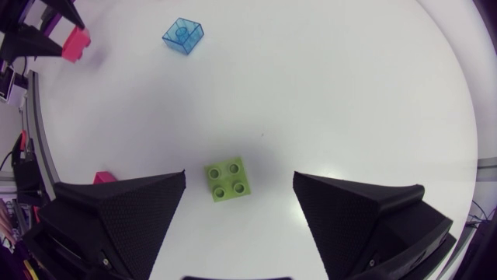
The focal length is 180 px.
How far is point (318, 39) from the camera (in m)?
0.172
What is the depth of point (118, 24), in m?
0.193
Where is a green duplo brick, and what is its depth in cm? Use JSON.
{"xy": [229, 180], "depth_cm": 13.8}
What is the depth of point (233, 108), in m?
0.165
